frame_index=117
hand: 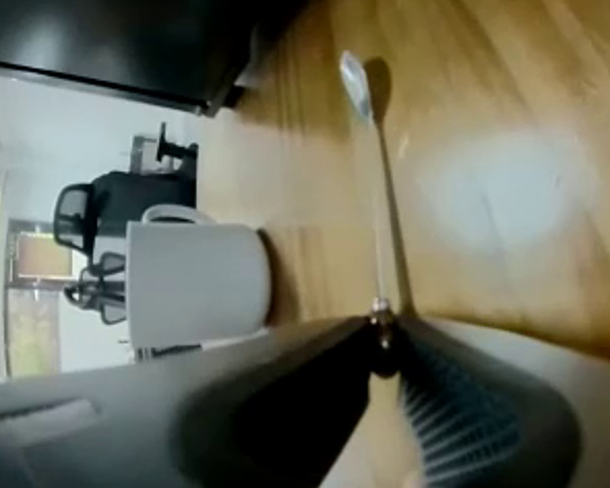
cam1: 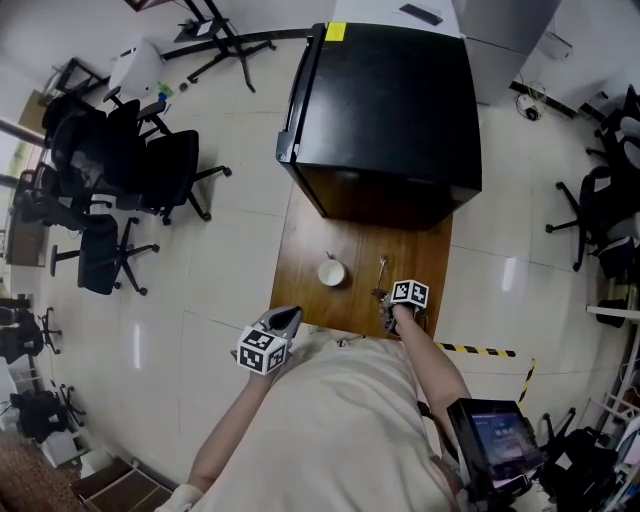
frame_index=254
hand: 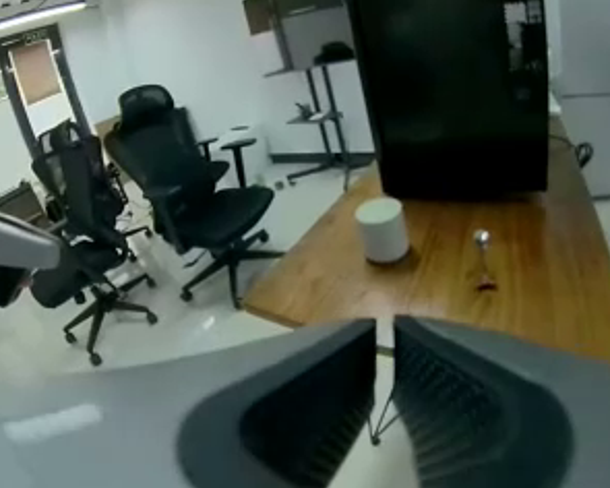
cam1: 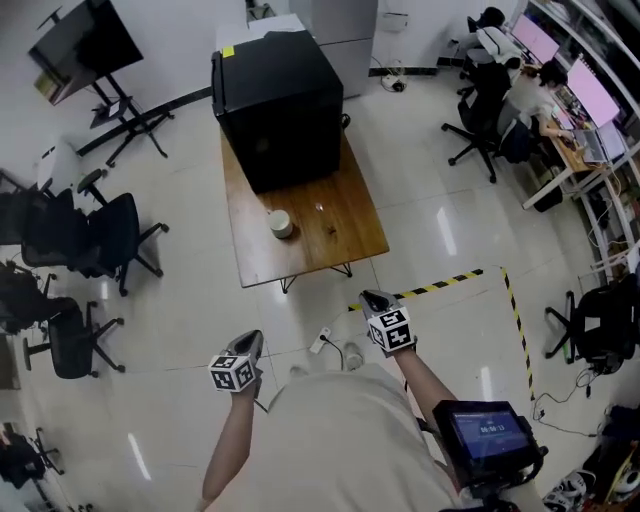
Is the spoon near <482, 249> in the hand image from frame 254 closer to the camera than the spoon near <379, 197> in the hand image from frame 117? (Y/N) N
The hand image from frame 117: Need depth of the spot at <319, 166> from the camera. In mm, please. 160 millimeters
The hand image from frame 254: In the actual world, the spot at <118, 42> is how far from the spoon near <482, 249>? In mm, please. 5510 millimeters
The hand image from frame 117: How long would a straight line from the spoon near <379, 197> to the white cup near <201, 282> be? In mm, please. 129 millimeters
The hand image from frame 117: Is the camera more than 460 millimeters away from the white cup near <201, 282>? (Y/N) N
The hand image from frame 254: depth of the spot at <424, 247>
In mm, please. 541 millimeters
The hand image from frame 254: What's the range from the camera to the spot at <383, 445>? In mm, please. 934 millimeters
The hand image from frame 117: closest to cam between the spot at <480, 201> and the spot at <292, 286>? the spot at <480, 201>
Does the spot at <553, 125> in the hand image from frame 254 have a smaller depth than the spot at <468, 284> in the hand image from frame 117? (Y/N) N
